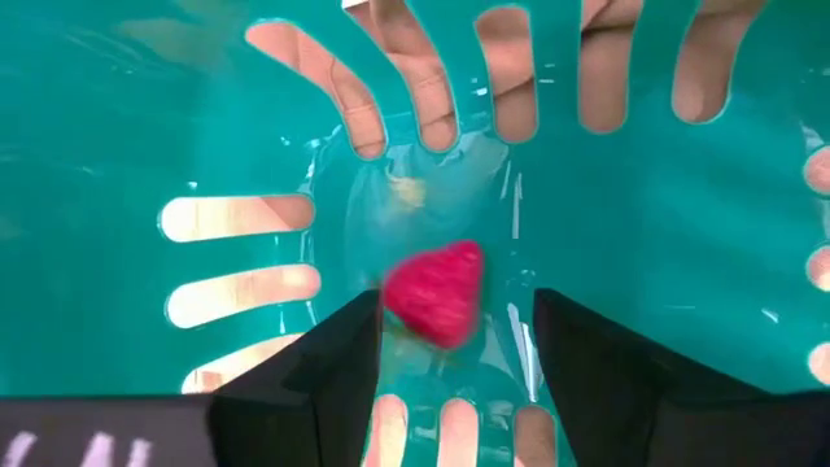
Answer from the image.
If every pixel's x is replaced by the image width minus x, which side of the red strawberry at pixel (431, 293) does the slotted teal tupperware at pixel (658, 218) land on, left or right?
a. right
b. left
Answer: b
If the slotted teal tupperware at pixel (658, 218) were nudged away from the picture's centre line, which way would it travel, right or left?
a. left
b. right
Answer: b
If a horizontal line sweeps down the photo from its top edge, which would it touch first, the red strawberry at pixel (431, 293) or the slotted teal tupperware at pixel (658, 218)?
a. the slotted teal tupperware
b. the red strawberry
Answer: a
